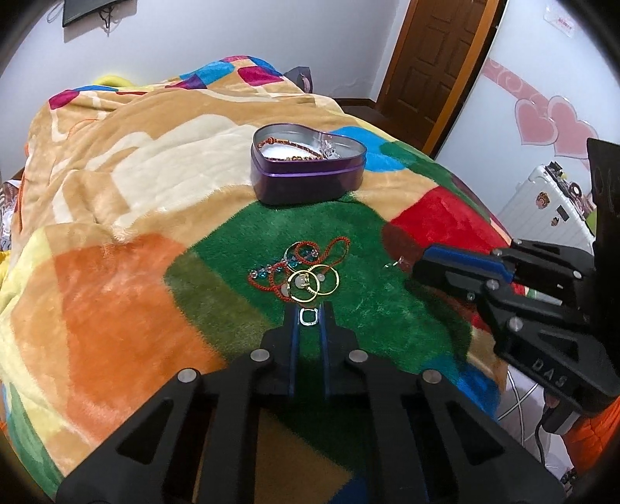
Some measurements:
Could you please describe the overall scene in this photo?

A black robotic gripper reaches over a bed covered with a colourful, patterned blanket, where a small pile of jewellery lies in front of an open metal tin. Another black gripper comes in from the right. Behind the bed there are pale walls, a brown door and pink heart decorations.

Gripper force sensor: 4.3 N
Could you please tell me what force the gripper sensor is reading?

4.3 N

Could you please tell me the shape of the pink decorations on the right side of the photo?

Heart-shaped

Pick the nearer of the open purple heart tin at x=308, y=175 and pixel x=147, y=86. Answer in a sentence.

The open purple heart tin at x=308, y=175 sits closer.

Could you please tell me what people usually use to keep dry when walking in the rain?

An umbrella or raincoat

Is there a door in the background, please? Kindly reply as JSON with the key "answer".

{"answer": "yes"}

